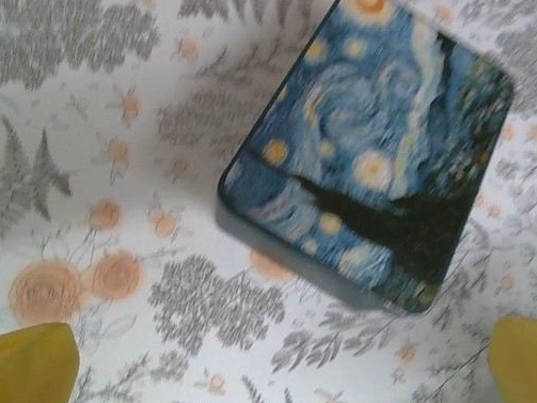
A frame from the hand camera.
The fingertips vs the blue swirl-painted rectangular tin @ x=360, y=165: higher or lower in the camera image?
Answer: lower
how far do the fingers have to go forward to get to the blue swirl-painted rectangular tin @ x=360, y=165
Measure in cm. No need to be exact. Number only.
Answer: 14
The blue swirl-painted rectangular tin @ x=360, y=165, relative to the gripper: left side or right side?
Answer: right
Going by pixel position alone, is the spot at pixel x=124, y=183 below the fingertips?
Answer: no
